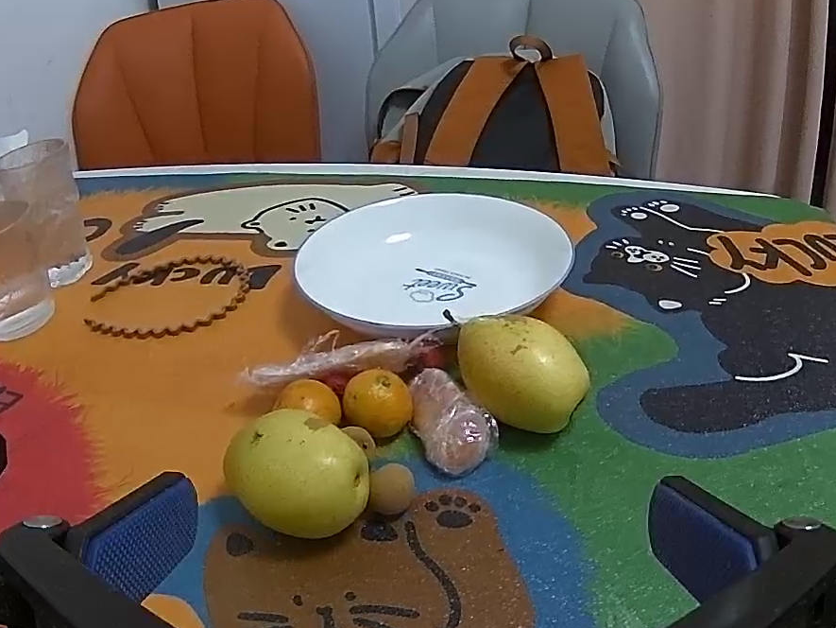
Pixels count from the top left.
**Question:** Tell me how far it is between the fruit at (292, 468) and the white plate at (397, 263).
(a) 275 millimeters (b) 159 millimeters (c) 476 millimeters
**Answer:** a

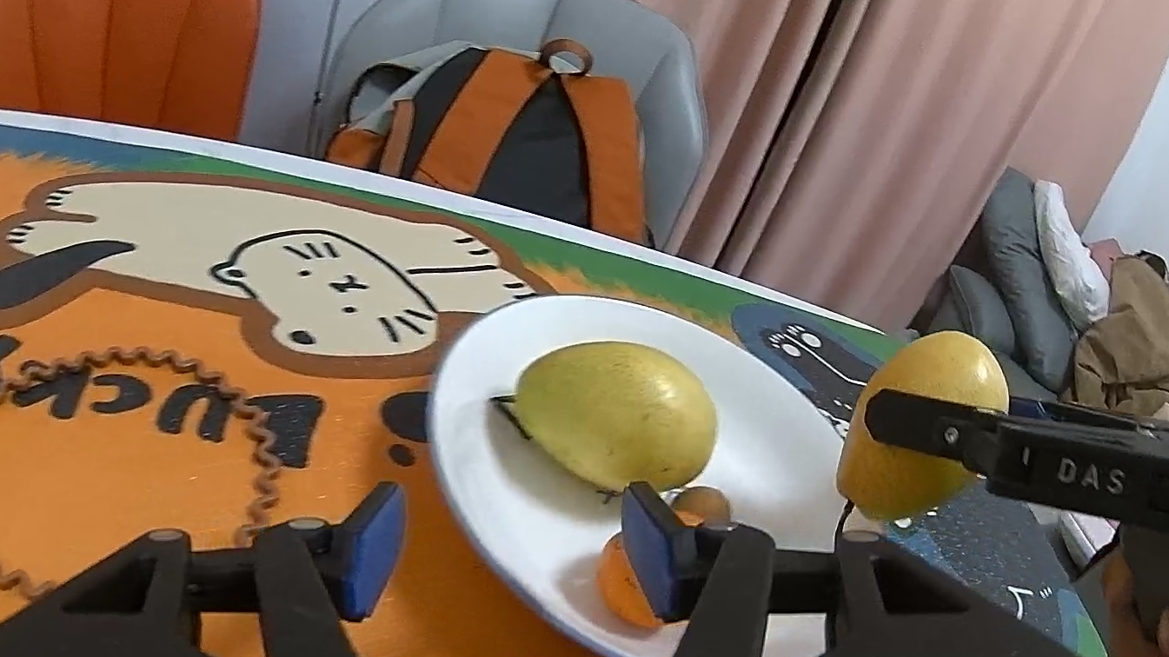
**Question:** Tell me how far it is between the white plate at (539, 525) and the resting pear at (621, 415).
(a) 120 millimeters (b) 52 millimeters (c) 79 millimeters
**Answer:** b

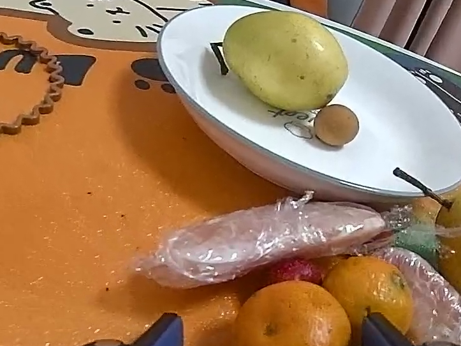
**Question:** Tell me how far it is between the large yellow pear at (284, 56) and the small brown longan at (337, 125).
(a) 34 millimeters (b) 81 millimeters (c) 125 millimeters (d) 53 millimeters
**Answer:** d

